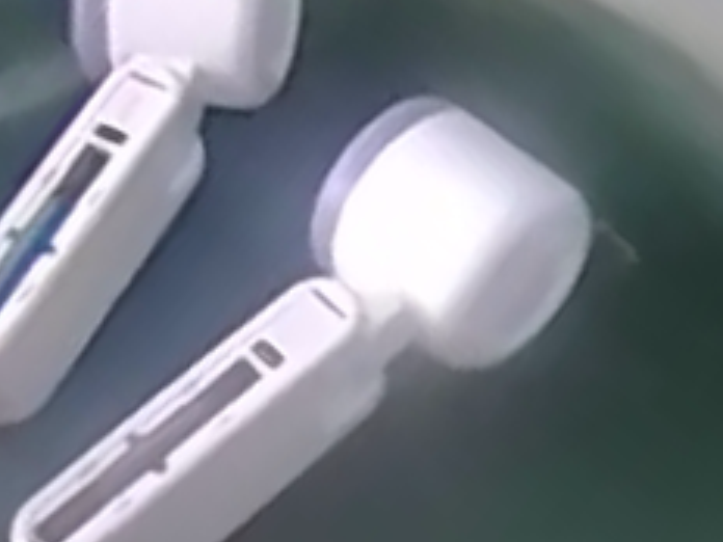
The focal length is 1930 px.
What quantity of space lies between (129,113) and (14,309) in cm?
6.4

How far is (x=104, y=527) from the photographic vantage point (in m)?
0.463

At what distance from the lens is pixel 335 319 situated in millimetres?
478

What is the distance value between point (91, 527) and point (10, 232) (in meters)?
0.090

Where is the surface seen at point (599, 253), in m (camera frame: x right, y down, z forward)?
(0.066, -0.005, 0.532)

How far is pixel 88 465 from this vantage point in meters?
0.463

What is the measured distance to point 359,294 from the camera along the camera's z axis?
48.5 cm

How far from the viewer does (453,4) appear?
24.04 inches

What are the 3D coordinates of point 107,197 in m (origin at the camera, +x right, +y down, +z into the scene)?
(-0.065, -0.019, 0.509)

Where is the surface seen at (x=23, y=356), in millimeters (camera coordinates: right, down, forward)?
(-85, 22, 500)

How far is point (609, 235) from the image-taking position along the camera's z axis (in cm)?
53.1

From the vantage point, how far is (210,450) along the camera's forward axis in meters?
0.471

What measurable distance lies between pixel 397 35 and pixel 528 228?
136mm

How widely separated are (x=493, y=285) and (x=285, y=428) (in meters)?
0.066

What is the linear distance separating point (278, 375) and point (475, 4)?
0.183 metres

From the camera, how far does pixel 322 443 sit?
0.495 meters

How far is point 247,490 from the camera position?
48.8 centimetres
